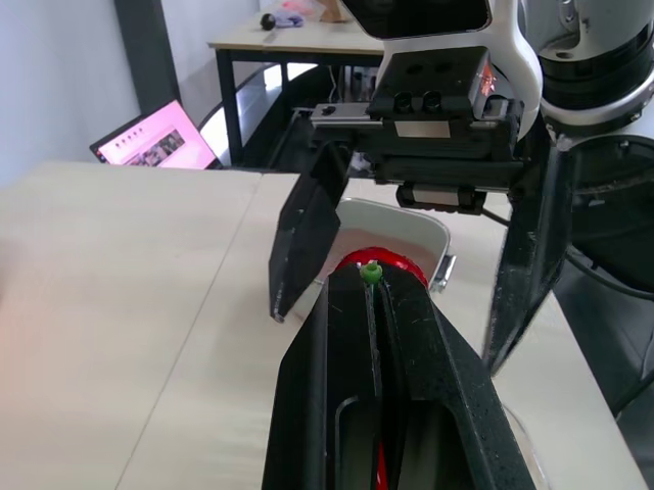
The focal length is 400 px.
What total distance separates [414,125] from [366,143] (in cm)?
2.6

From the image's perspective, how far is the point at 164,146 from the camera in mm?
935

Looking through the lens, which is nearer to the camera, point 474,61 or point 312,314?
point 312,314

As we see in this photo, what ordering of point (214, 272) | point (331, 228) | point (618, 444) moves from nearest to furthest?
point (331, 228), point (618, 444), point (214, 272)

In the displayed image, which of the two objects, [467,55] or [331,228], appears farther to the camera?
[331,228]

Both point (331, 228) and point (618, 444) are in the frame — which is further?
point (618, 444)

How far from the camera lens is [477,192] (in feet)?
0.524

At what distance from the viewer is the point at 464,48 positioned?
0.432 feet

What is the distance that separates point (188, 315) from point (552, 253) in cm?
37.2

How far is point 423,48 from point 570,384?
0.350 m

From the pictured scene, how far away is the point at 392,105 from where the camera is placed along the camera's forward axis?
0.134 m

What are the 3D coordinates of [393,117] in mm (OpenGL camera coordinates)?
(22, 43, -136)

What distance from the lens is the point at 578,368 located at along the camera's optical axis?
37.5 cm

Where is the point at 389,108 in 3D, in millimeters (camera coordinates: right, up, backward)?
(20, 45, -134)

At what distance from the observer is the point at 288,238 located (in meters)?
0.149

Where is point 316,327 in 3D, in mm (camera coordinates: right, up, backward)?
(-2, -15, -71)

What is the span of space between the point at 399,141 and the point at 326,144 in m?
0.029

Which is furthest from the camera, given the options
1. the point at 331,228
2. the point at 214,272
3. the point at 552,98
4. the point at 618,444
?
the point at 214,272

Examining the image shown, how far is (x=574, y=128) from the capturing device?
250 mm

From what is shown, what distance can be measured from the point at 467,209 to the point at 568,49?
0.128m

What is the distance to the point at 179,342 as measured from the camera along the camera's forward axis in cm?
39.0

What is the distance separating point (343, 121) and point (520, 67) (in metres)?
0.063

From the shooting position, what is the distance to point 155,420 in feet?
1.070
